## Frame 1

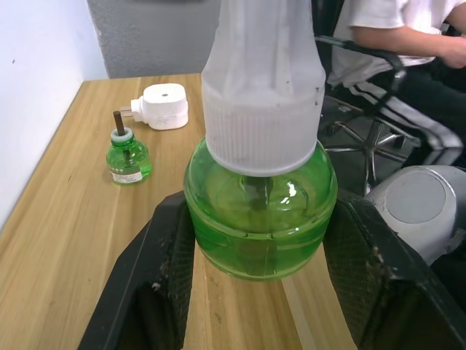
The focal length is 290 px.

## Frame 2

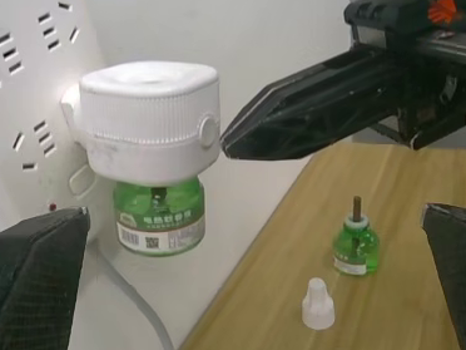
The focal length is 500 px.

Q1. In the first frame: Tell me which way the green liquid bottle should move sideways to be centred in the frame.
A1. right

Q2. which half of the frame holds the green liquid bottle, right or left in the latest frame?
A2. left

